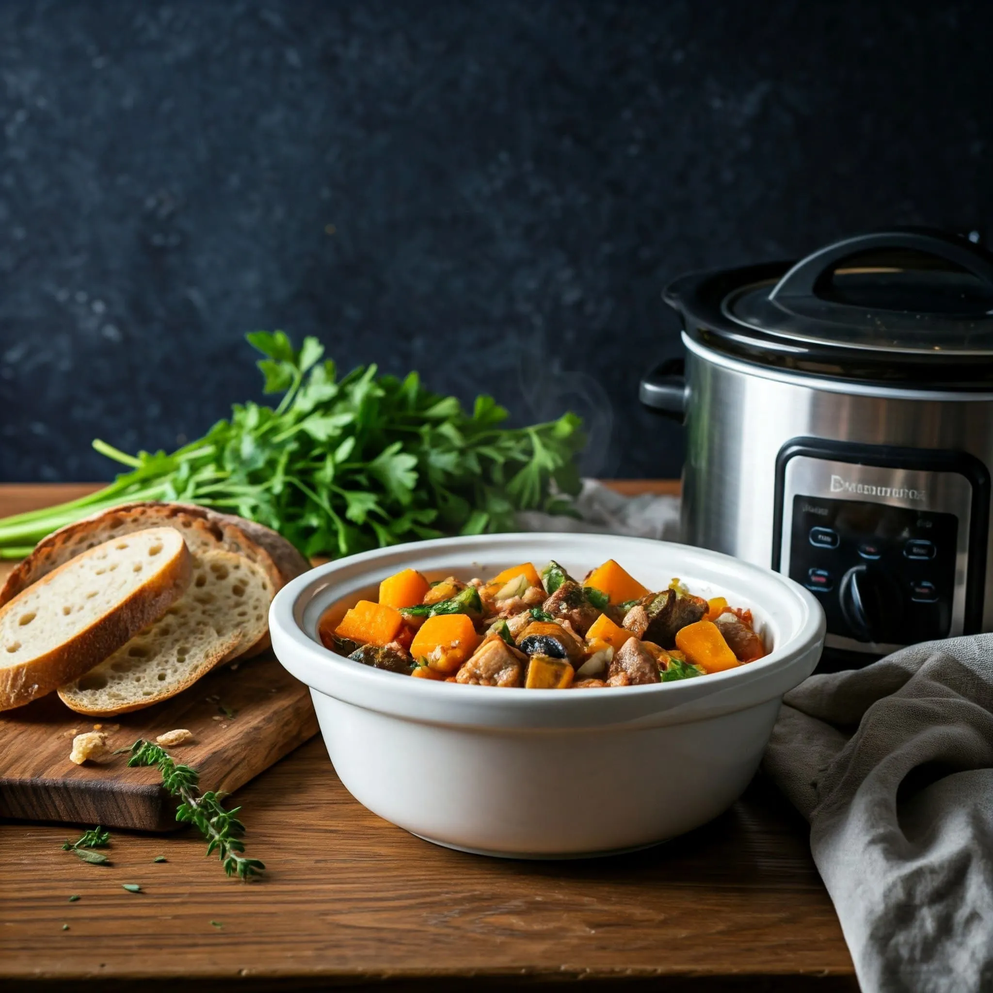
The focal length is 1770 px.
> I'm about to grab the thyme sprig at pixel (200, 809). How wide is it? Roughly is fine. Use a full sentence.
The true width of the thyme sprig at pixel (200, 809) is 19 mm.
> If you measured the white ceramic bowl with a tape, what would you get along its longest side? Roughly is fine. Use a full sentence.
Based on the photo, the length of the white ceramic bowl is estimated at 197 mm.
> Pick the farther one: the chunk of meat at pixel (493, 665) or the crusty bread loaf slice at pixel (180, 638). Use a full sentence.
Measured from the camera, the farther of the chunk of meat at pixel (493, 665) and the crusty bread loaf slice at pixel (180, 638) is the crusty bread loaf slice.
> The chunk of meat at pixel (493, 665) is how far from the crusty bread loaf slice at pixel (180, 638)? Roughly is fine. Use a full sentence.
The distance of the crusty bread loaf slice at pixel (180, 638) from the chunk of meat at pixel (493, 665) is about 239 mm.
